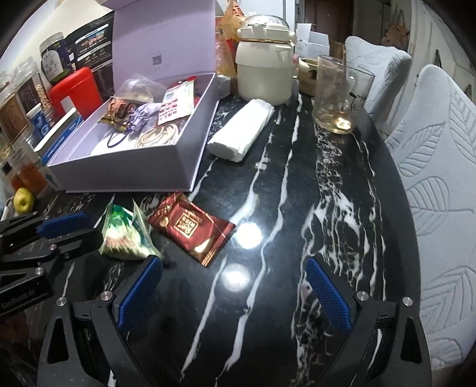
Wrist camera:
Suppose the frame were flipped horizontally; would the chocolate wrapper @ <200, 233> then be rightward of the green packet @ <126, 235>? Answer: no
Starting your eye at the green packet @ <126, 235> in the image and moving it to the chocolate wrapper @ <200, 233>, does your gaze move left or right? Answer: right
